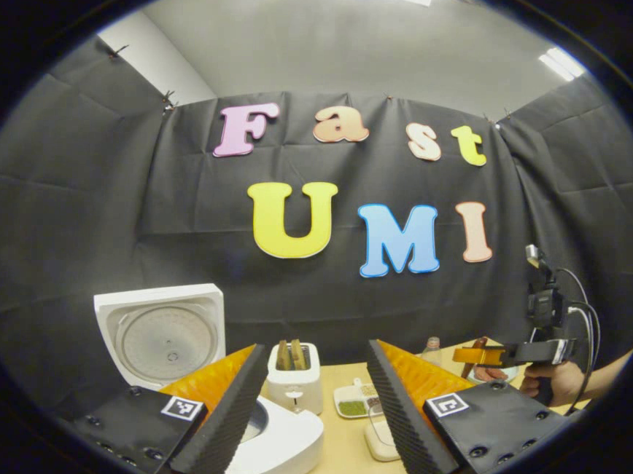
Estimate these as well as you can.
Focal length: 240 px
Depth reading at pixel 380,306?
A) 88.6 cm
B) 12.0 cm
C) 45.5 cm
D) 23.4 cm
A
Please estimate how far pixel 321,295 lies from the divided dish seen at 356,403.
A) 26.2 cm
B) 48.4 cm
B
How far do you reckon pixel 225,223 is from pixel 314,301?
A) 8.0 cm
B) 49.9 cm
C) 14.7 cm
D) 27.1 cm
B
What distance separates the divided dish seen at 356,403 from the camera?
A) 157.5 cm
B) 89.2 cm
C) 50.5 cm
C
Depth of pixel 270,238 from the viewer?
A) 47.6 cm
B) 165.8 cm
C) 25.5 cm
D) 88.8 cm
D
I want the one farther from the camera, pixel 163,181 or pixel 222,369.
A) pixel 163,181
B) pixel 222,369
A
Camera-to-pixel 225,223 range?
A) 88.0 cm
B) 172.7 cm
A
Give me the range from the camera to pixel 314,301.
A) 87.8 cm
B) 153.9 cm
A
